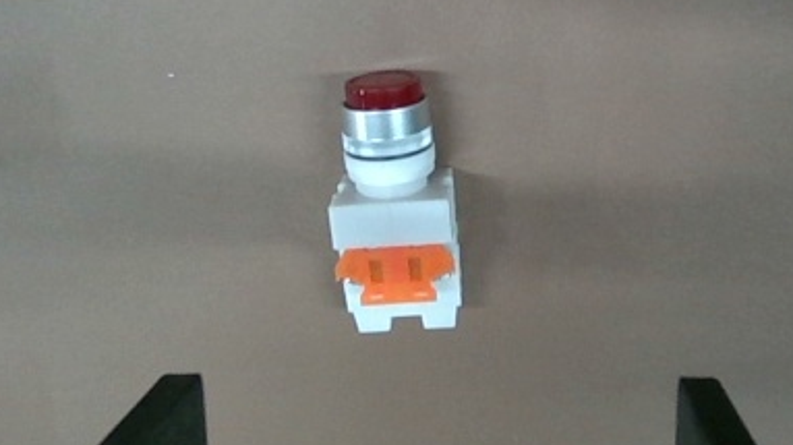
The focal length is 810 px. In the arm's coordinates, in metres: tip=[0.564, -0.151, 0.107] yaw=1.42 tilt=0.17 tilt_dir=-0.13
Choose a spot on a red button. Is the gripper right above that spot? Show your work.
Red button: pixel (375, 90)
Going straight down, the gripper lands at: (456, 251)
Offset right in the picture ≈ -0.023 m
Offset up in the picture ≈ 0.050 m
Picture right, in the arm's axes = (cos(yaw), sin(yaw)) = (cos(1.42), sin(1.42)) = (0.150, 0.989)
Picture up, in the arm's axes = (-sin(yaw), cos(yaw)) = (-0.989, 0.150)
Move = offset right * picture right + offset up * picture up = -0.023 * (0.150, 0.989) + 0.050 * (-0.989, 0.150) = (-0.053, -0.015) m
Target = tip + move = (0.564, -0.151) + (-0.053, -0.015) = (0.511, -0.166) m
Distance to move = sqrt((-0.053)^2 + (-0.015)^2) = 0.055 m
Lined up (within 0.02 m)? 0.055 >= 0.02, so no
